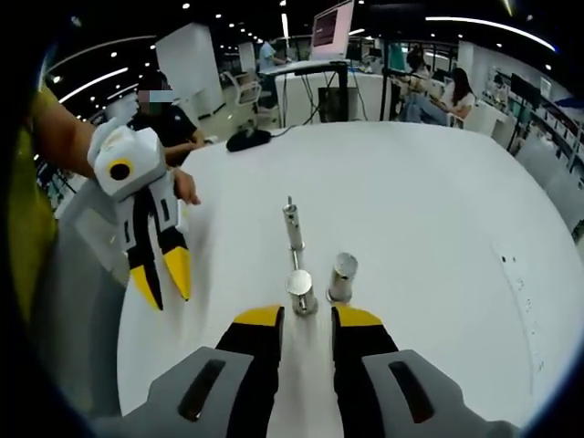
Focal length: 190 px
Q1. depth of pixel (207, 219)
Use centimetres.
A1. 28 centimetres.

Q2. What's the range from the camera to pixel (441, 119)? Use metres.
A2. 1.28 metres.

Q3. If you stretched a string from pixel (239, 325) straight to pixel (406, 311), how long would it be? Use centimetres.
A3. 16 centimetres.

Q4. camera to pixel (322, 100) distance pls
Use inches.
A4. 67 inches.

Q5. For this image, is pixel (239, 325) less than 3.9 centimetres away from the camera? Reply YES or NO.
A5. NO.

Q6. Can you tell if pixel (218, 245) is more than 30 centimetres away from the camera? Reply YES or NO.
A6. NO.

